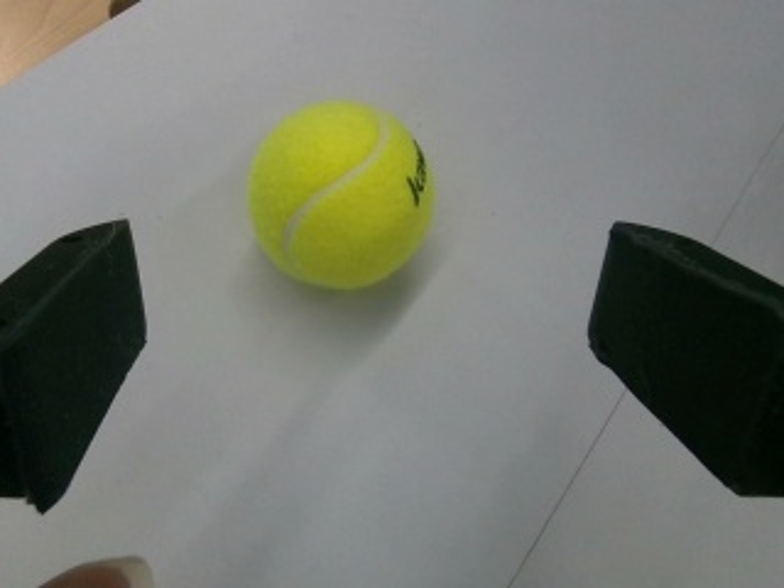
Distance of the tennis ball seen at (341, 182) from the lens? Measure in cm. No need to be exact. The tennis ball seen at (341, 182) sits about 16 centimeters away.
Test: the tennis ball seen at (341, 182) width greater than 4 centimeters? yes
